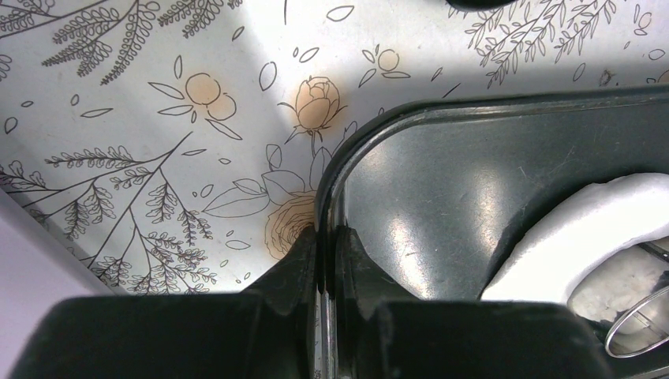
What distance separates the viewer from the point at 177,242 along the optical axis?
0.14 meters

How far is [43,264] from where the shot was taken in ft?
0.37

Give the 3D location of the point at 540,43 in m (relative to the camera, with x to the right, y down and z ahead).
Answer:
(0.079, -0.058, 0.130)

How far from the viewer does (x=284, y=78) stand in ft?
0.37

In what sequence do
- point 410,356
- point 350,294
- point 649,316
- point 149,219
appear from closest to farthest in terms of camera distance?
point 410,356
point 350,294
point 149,219
point 649,316

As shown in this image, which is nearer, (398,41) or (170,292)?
(398,41)

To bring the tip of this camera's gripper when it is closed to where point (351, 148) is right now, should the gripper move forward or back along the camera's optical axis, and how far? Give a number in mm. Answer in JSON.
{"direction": "back", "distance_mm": 32}

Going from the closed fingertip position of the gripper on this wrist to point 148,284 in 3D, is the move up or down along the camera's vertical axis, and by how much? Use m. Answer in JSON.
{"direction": "down", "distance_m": 0.020}

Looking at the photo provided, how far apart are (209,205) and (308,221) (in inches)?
1.60

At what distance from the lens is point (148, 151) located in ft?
0.38

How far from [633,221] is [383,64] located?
0.17 metres

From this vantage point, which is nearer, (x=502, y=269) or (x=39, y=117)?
(x=39, y=117)

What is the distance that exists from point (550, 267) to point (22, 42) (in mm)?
245

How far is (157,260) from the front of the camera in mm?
138

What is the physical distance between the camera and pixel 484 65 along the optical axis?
0.424 feet

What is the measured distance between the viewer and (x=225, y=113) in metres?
0.12

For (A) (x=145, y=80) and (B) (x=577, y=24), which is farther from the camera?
(B) (x=577, y=24)

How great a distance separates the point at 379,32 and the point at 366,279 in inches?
3.19

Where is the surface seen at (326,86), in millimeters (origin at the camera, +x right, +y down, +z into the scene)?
(-4, -37, 119)

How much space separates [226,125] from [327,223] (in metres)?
0.05

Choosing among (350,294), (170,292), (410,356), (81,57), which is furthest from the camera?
(170,292)

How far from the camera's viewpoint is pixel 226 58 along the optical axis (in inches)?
4.19

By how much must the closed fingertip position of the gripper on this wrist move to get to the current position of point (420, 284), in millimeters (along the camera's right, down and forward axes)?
(49, 31, 36)

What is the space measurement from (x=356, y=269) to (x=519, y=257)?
13.4 centimetres

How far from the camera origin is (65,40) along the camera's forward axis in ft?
0.31

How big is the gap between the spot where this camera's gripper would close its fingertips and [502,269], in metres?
0.11

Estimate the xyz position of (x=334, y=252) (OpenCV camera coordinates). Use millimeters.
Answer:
(0, 21, 123)
